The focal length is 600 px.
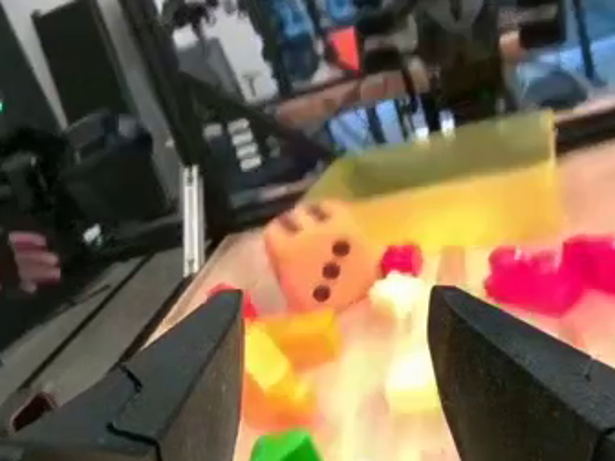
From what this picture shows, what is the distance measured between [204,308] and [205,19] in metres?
2.320

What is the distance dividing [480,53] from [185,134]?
16.37 inches

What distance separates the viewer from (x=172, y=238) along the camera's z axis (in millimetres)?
889

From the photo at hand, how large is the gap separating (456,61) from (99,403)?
500mm

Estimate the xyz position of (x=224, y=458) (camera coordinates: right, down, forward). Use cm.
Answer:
(-1.2, 3.4, 8.9)

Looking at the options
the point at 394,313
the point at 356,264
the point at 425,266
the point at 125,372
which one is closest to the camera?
the point at 125,372

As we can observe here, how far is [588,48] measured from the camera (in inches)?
146.81

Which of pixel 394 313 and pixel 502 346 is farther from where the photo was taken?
pixel 394 313

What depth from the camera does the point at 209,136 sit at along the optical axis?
2.708 ft

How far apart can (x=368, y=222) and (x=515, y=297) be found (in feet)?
0.581

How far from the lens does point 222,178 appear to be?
2.681 ft

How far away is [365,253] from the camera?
1.710ft

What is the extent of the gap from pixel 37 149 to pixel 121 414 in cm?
91.3

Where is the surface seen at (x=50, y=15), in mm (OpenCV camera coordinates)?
(-1509, -1261, 3418)

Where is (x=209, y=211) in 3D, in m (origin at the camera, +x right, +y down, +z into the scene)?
(-0.134, -0.026, 0.813)

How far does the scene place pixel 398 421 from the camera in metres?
0.374

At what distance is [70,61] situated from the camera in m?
3.483

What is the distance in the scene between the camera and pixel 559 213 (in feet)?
1.718

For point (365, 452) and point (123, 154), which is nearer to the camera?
point (365, 452)

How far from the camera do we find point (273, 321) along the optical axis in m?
0.477

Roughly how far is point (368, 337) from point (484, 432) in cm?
39.5

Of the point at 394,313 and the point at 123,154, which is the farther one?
the point at 123,154

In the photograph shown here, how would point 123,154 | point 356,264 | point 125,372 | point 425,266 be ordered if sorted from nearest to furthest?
point 125,372
point 356,264
point 425,266
point 123,154
